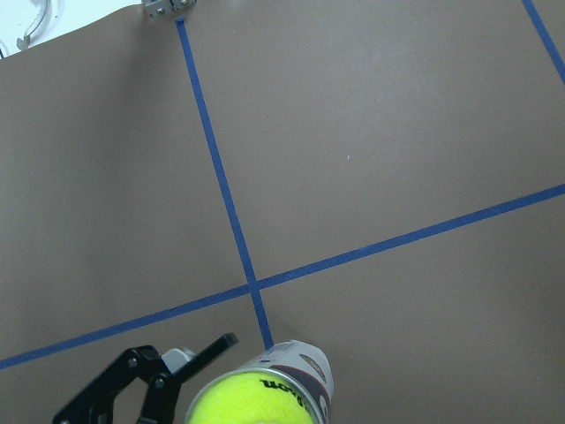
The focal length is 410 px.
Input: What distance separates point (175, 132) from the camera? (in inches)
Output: Point (175, 132) sits about 19.6 inches away.
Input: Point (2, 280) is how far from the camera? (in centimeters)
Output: About 49.2 centimeters.
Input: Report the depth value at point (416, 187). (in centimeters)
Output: Looks like 44.3 centimeters.
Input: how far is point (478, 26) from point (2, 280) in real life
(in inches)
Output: Around 25.2 inches, point to point.
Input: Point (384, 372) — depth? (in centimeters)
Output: It's 41.0 centimeters away.
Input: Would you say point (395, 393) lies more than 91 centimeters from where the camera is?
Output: No
